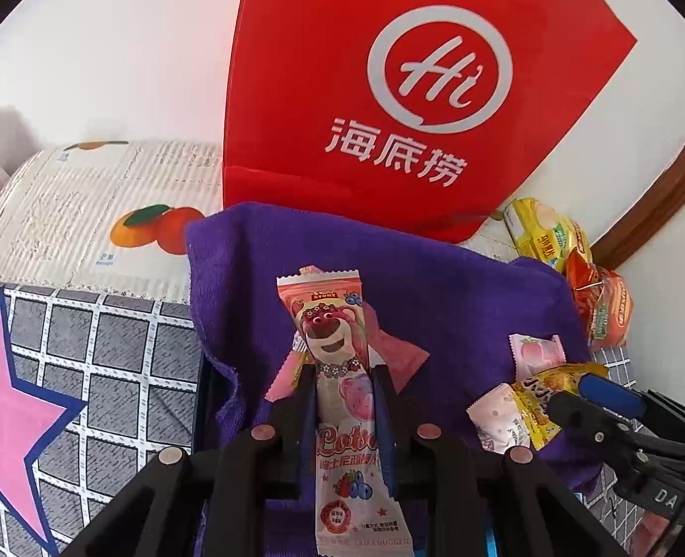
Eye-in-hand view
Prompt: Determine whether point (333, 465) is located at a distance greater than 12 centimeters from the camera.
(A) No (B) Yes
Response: A

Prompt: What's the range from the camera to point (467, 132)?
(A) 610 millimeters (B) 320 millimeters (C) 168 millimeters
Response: C

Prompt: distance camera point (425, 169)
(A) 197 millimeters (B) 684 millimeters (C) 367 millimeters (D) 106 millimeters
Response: A

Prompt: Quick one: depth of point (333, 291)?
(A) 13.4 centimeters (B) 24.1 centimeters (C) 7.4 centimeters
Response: A

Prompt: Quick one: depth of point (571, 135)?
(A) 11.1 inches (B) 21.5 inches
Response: A

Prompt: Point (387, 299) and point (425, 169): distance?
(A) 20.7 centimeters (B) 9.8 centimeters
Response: B

